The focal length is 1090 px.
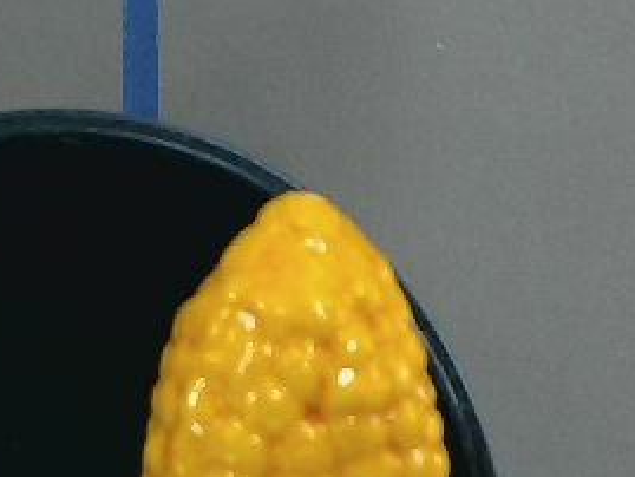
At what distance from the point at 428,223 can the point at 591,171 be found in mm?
46

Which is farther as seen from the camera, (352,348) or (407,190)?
(407,190)

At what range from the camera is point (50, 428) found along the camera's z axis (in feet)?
0.978

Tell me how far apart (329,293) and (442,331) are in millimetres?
141

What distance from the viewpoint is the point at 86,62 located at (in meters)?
0.298

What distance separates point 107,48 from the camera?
11.72 inches

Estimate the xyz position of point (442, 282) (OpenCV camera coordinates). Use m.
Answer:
(0.033, 0.011, 0.304)

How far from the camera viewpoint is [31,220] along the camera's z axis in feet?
0.963

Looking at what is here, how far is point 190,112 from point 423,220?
0.070m

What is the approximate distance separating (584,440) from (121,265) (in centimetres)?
13.1

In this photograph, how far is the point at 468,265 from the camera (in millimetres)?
304

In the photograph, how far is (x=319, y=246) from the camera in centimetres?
17.2

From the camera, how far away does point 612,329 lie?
305mm

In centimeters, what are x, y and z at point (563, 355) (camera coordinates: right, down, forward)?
(6.5, 3.0, 30.5)

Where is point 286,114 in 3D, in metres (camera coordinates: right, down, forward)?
(-0.008, -0.034, 0.300)

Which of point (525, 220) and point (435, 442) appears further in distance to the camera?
point (525, 220)

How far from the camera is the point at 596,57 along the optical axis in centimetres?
30.1

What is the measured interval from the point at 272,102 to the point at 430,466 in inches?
5.89

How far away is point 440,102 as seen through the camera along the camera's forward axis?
0.301 m

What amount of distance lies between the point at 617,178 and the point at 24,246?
0.161 meters

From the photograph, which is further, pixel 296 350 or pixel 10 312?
pixel 10 312
